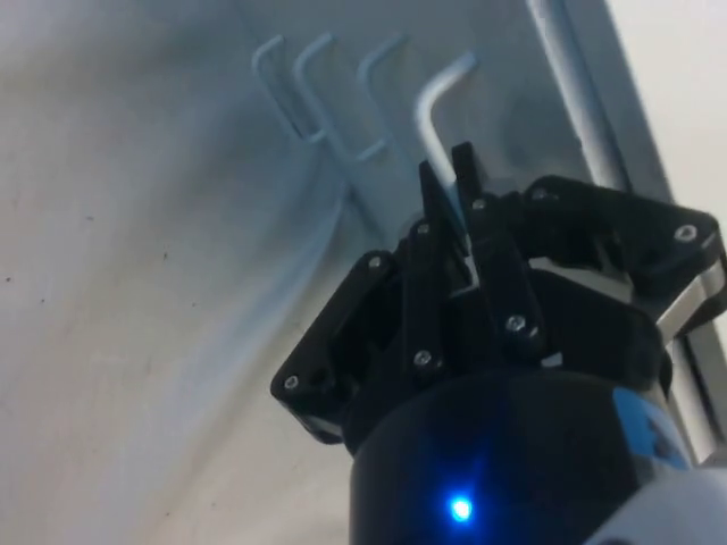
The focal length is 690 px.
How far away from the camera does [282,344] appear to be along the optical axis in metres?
0.554

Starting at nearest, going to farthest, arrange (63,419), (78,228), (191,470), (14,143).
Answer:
(14,143) < (78,228) < (63,419) < (191,470)

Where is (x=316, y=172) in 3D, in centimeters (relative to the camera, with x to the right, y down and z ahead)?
(-3.7, -8.5, 52.2)

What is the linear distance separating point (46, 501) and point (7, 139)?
26.2cm

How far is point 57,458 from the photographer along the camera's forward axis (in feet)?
1.655

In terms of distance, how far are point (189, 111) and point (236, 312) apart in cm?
15.2

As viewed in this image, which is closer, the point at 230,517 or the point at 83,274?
the point at 83,274

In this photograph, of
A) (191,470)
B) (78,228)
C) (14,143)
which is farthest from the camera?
(191,470)

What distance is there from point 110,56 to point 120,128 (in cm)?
4.5

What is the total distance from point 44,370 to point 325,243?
0.720ft

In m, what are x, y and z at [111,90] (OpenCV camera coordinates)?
(-0.162, -0.124, 0.444)

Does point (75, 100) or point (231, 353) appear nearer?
point (75, 100)

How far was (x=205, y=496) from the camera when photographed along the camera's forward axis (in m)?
0.568

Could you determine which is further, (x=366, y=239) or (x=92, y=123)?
(x=366, y=239)

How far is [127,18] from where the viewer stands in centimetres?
43.5

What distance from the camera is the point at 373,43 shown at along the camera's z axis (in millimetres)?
314

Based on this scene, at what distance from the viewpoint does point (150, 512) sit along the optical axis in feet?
1.806

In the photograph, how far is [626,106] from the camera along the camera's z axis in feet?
0.637

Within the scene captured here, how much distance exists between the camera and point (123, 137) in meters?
0.455

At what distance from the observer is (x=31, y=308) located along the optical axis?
18.26 inches

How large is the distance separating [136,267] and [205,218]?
5.8cm

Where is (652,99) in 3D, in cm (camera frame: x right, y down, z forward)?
(7.8, -5.0, 18.9)

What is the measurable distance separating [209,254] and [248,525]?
0.807 ft
